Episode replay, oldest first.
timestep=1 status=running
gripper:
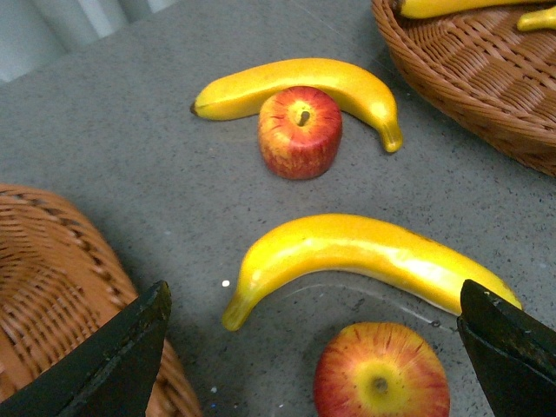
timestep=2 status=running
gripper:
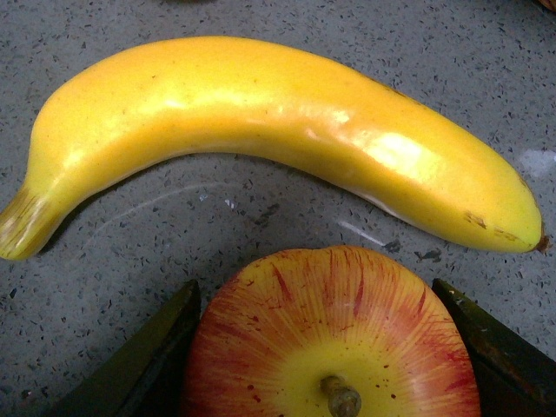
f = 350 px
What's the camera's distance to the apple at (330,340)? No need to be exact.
~7 centimetres.
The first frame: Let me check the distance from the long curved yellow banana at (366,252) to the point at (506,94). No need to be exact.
~21 centimetres.
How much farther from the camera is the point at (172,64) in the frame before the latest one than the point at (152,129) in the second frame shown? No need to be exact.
27 centimetres.
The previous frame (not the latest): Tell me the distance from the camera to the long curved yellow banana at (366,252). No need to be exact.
~22 centimetres.
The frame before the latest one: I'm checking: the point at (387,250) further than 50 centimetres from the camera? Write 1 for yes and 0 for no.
0
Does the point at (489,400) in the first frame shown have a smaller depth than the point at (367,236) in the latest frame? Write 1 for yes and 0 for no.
1
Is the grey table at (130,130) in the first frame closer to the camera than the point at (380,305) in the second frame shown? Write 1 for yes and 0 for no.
0
